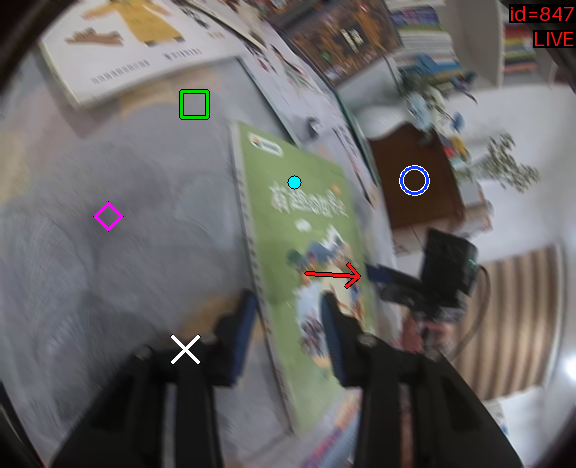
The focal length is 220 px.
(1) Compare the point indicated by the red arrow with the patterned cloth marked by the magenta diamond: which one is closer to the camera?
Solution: The patterned cloth marked by the magenta diamond.
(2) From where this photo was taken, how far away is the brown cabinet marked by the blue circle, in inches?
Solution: ~22.7 inches.
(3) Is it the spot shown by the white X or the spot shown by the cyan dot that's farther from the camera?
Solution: The spot shown by the cyan dot.
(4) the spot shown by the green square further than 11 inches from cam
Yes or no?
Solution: No.
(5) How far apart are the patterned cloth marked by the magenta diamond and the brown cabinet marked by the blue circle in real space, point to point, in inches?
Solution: ~28.0 inches.
